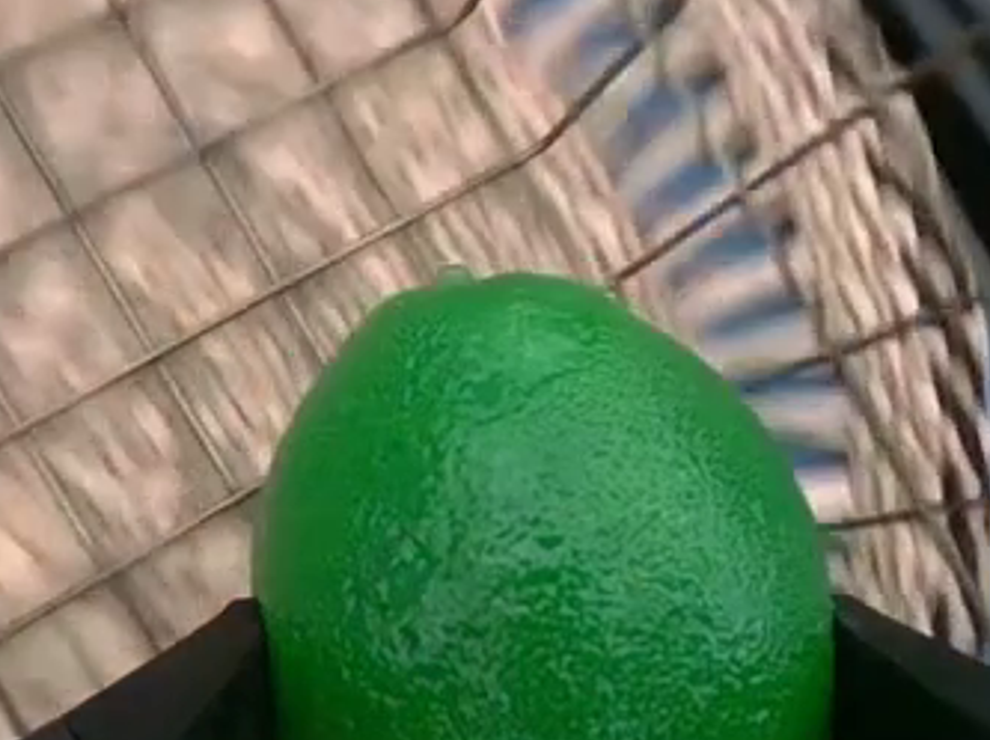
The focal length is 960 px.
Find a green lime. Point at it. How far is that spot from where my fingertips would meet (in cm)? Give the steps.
Where the fingertips would meet: at (534, 632), depth: about 10.9 cm
Green lime: at (545, 613), depth: about 8.1 cm
Forward = object depth - fingertip depth = 8.1 - 10.9 = -2.8 cm
Right of the fingertips: about -0.2 cm
Down from the fingertips: about -0.6 cm
Distance = sqrt(forward^2 + right^2 + down^2) = sqrt((-2.8)^2 + (-0.2)^2 + (-0.6)^2) = 2.9 cm
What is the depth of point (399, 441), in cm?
9.0
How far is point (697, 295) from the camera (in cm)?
18.7
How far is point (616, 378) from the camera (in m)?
0.090
